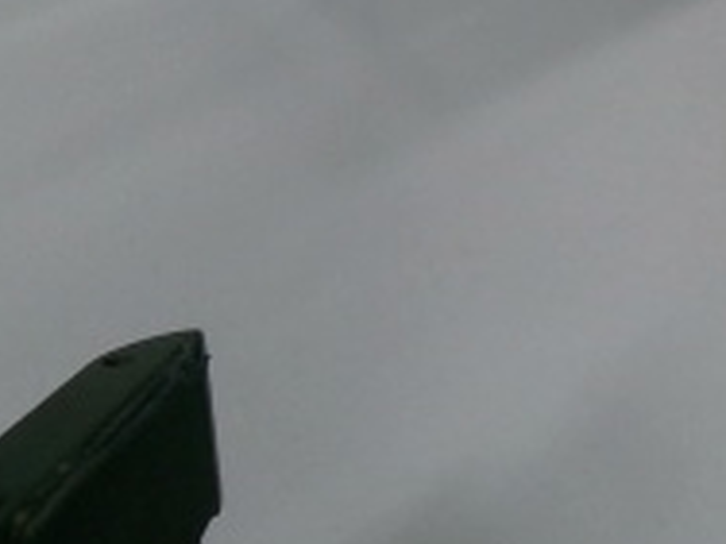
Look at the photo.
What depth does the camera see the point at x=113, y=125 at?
About 20.5 cm.
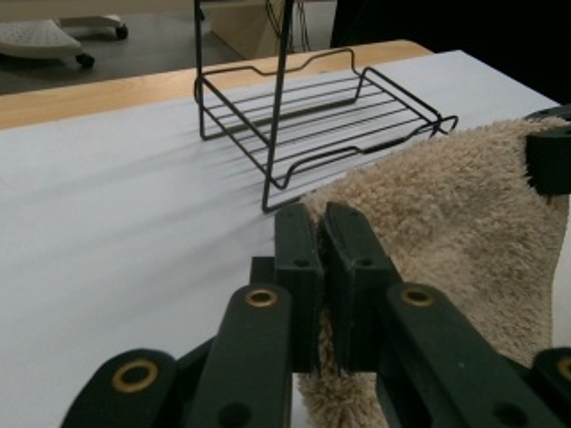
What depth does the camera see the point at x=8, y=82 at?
About 144.0 cm.
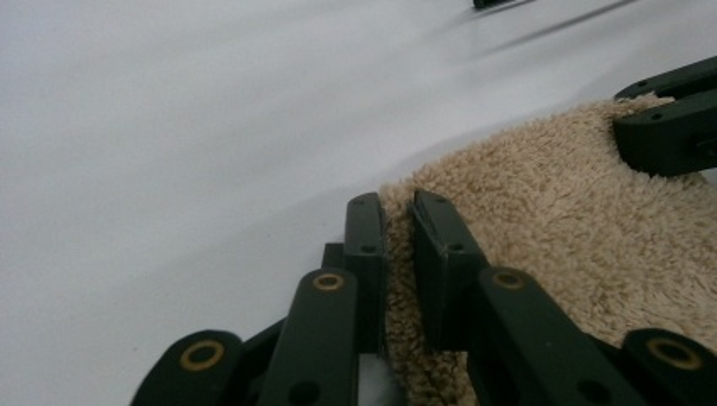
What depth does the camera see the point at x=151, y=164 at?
About 12.0 cm.
